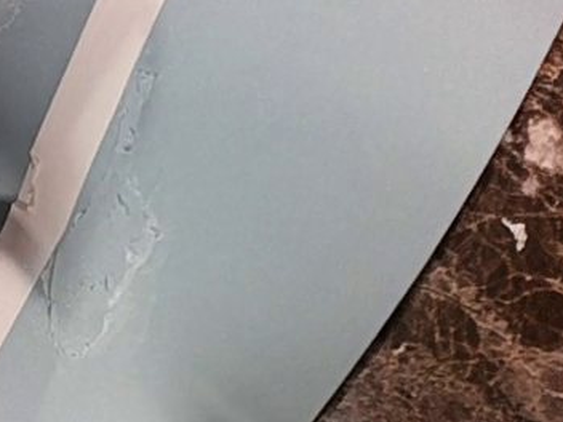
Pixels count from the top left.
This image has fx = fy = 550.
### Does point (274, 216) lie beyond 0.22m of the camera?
no

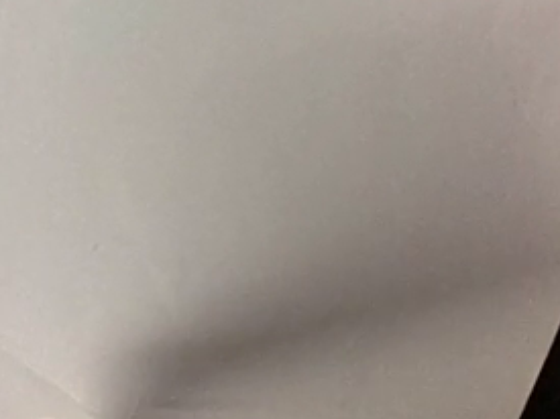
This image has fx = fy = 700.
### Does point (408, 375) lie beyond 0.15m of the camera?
no

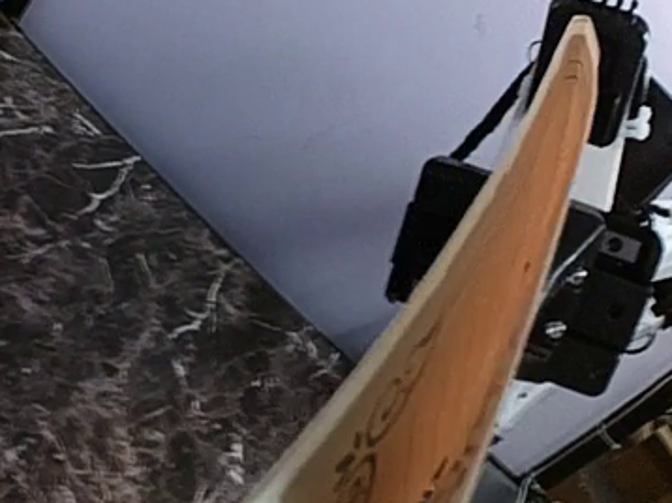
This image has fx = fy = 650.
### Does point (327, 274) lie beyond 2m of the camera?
no

